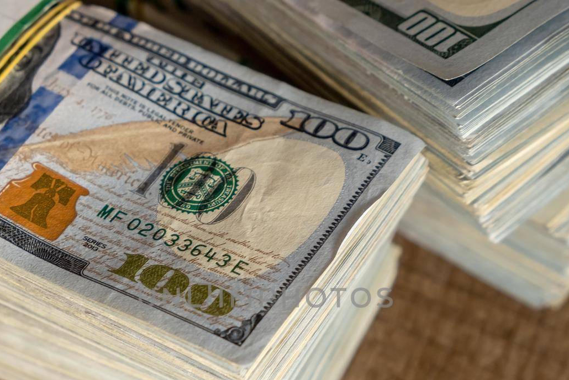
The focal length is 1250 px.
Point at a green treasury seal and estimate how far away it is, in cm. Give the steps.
Position in the image: (199, 184)
Opposite edges: (159, 190), (236, 178)
Size in pixels = √((236 - 159)² + (190 - 178)²) = 78 px
Physical size ≈ 1.8 cm
Distance = focal length × physical size / size in pixels = 1250 × 1.8 / 78 = 28.8 cm
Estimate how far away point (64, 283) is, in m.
0.266
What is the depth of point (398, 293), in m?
0.335
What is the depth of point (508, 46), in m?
0.287
